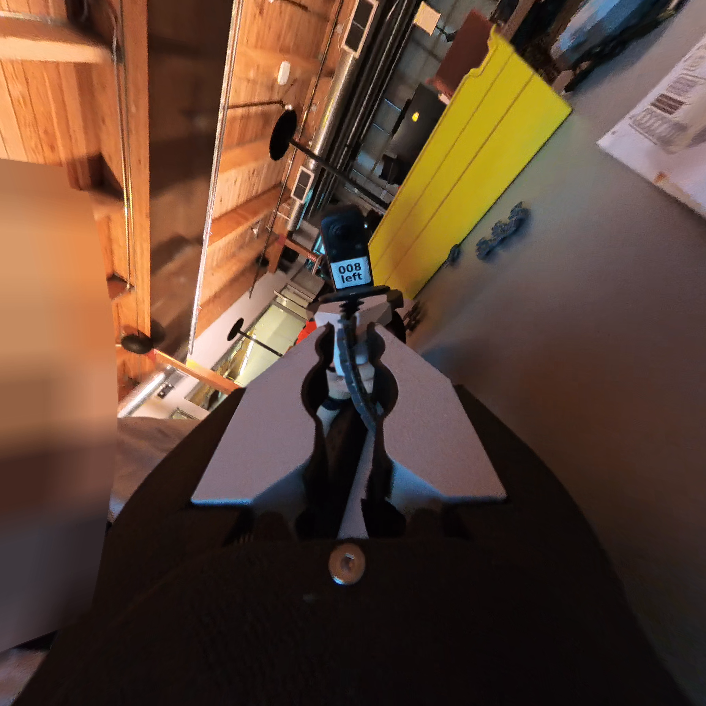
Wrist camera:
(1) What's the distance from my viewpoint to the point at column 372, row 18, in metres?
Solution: It's roughly 4.553 m from the lens.
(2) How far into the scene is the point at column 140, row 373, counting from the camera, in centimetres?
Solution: Roughly 495.3 cm.
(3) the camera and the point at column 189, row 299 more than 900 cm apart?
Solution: Nope
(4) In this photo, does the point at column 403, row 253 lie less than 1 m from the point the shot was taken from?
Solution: Yep
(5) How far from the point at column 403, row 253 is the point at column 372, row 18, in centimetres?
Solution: approx 641.0 cm
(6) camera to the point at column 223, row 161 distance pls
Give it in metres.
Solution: 4.230 m from the camera.
